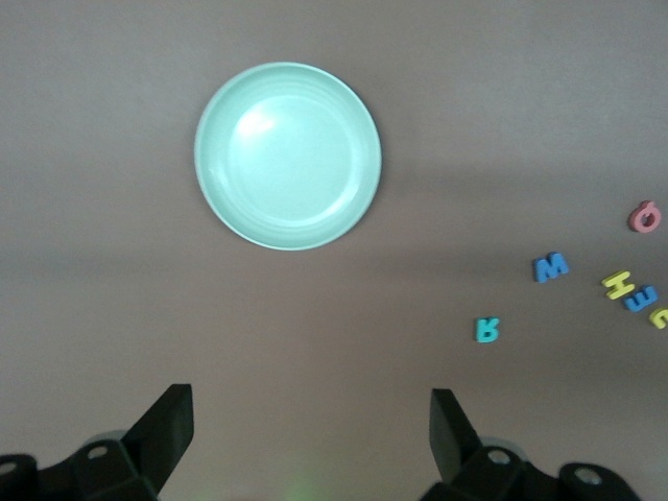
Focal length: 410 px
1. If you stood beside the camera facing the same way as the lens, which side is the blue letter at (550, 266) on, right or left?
right
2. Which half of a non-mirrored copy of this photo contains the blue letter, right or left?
right
